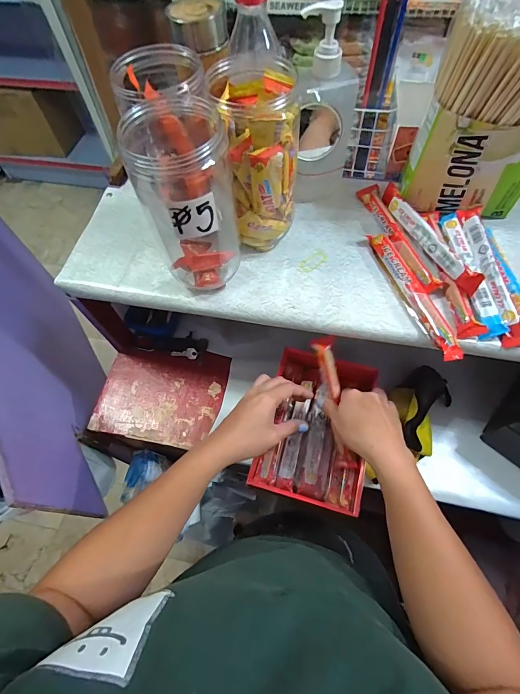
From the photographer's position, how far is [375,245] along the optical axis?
0.453 meters

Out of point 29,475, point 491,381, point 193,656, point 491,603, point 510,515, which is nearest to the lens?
point 193,656

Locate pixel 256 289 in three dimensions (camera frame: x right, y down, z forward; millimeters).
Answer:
(-5, -72, 443)

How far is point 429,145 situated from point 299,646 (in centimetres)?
49.3

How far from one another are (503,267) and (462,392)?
0.701ft

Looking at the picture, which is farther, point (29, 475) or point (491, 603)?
point (29, 475)

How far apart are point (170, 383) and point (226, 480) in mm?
219

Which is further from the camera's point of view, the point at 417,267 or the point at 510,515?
the point at 510,515

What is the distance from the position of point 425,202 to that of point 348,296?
0.569 ft

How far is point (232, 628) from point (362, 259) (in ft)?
1.338

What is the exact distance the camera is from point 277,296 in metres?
0.437

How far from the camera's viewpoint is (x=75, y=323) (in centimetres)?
95.0

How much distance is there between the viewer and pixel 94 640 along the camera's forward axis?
0.678 feet

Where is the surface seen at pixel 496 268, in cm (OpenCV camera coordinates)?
(27.8, -9.2, 40.8)

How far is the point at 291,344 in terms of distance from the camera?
1.961 feet

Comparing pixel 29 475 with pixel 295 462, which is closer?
pixel 29 475

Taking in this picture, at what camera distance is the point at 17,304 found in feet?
2.245

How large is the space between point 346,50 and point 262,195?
1165 mm

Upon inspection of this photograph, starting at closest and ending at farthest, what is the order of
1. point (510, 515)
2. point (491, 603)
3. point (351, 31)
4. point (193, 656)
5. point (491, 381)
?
point (193, 656) → point (491, 603) → point (510, 515) → point (491, 381) → point (351, 31)

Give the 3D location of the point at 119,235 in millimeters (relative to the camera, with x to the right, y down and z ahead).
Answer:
(-202, -159, 498)

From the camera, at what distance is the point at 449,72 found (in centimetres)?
34.8

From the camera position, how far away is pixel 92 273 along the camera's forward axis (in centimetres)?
46.1

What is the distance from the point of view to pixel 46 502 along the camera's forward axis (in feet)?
1.271
